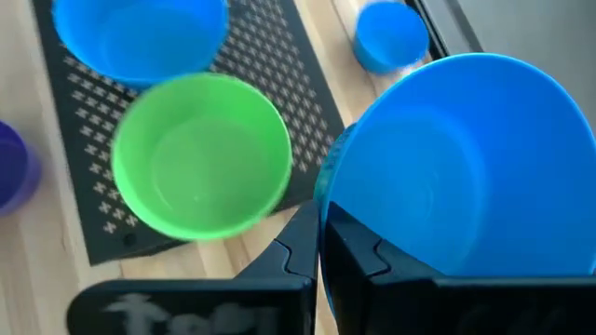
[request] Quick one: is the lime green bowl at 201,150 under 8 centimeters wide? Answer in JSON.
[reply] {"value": false}
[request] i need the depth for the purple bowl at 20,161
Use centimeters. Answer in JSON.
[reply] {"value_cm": 35.5}
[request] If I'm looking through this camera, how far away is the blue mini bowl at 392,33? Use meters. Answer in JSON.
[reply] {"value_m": 0.497}
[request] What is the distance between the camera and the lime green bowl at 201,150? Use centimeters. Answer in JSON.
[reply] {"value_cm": 24.6}
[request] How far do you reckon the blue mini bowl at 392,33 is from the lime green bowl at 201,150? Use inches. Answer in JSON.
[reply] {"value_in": 15.8}
